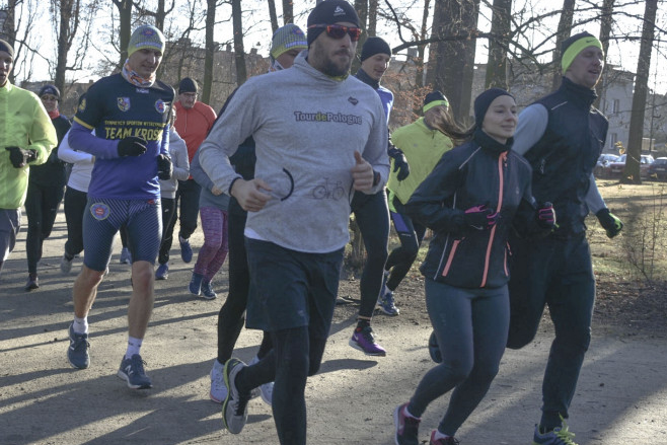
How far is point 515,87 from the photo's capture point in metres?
13.1

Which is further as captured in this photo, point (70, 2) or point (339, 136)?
point (70, 2)

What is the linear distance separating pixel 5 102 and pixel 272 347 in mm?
2658

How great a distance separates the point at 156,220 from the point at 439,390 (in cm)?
216

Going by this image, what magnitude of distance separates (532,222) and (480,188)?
32 cm

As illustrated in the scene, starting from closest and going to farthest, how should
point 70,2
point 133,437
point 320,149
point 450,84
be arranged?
1. point 320,149
2. point 133,437
3. point 450,84
4. point 70,2

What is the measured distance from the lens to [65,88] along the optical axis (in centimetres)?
4178

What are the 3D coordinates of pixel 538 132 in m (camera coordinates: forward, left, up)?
(4.80, -1.08, 0.48)

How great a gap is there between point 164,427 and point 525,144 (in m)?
2.48

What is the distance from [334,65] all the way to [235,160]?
1.47m

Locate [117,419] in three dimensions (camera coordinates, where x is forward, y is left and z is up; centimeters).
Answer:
(500, 121, -110)

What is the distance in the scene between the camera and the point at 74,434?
4716 mm

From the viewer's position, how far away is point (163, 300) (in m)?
8.58

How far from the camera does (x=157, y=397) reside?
18.0 ft

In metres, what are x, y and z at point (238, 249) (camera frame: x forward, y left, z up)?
(5.28, 0.56, -0.16)

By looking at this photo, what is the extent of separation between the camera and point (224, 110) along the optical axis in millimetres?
4280

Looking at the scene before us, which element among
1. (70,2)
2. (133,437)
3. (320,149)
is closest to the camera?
(320,149)

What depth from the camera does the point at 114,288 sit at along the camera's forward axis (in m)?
9.05

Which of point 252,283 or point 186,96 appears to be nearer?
point 252,283

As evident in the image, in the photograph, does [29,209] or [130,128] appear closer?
[130,128]

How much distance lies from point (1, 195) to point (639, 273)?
8642mm

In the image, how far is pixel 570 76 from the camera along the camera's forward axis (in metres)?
4.94

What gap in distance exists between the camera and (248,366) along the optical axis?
4.40m
